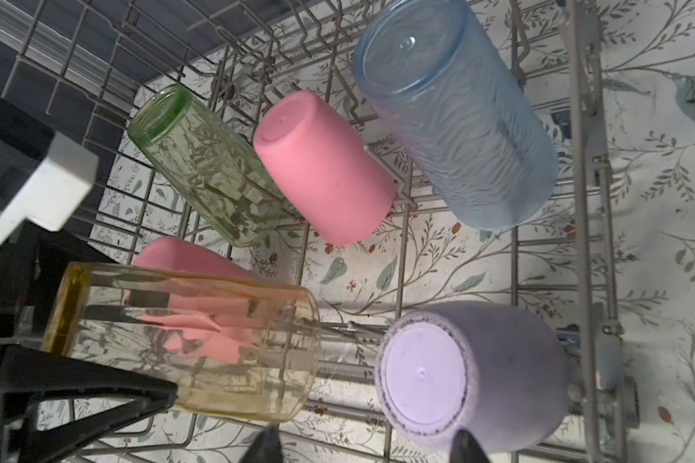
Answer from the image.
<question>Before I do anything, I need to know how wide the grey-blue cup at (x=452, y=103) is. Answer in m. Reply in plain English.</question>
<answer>The grey-blue cup at (x=452, y=103) measures 0.067 m across.</answer>
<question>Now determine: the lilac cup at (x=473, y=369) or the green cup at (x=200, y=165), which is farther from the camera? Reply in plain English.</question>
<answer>In terms of distance to the camera, between the lilac cup at (x=473, y=369) and the green cup at (x=200, y=165) the larger belongs to the green cup.</answer>
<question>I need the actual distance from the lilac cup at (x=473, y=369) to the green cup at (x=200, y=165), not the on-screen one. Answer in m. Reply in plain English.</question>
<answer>The distance separating the lilac cup at (x=473, y=369) and the green cup at (x=200, y=165) is roughly 0.284 m.</answer>
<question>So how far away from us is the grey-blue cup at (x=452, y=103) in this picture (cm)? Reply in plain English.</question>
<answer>Along the camera's viewing axis, the grey-blue cup at (x=452, y=103) is 21.6 cm out.</answer>
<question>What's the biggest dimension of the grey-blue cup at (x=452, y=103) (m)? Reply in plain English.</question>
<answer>End to end, the grey-blue cup at (x=452, y=103) spans about 0.153 m.</answer>
